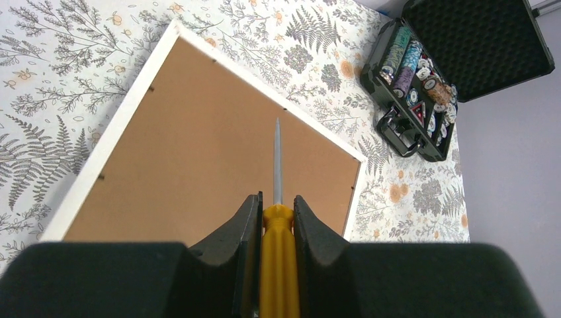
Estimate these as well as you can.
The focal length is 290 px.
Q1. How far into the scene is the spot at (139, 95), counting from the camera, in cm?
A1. about 36.7 cm

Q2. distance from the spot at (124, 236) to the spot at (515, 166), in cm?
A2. about 101.2 cm

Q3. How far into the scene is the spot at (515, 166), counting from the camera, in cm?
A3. about 83.3 cm

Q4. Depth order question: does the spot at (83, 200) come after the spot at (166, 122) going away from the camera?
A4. no

